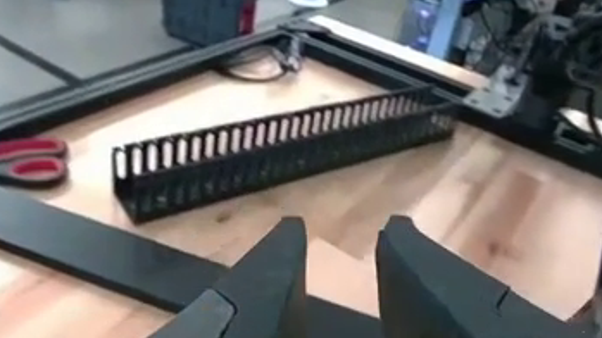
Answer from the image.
Lateral offset direction of the black strip at (87, 249) relative to the TCP: left or right? Answer: The black strip at (87, 249)? left.
Up or down in my own frame, to aim at the black strip at (87, 249)? Answer: The answer is down.
Give the along-axis distance from the fingertip plane to the black strip at (87, 249). Give it in millimetres. Answer: 258 mm or so.
